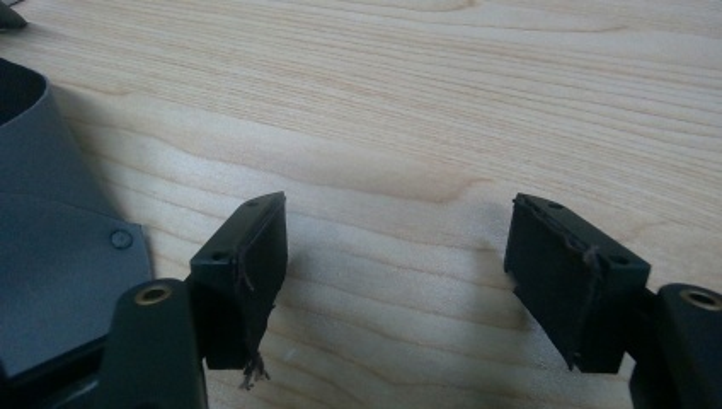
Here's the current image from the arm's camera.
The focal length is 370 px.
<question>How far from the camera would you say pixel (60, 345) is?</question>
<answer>95 millimetres</answer>
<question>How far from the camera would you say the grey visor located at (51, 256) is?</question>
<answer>103 millimetres</answer>
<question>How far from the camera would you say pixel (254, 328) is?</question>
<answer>72 millimetres</answer>
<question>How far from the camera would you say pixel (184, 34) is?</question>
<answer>160 millimetres</answer>
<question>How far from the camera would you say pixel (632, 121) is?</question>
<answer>136 millimetres</answer>
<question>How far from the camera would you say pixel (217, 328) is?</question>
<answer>68 millimetres</answer>
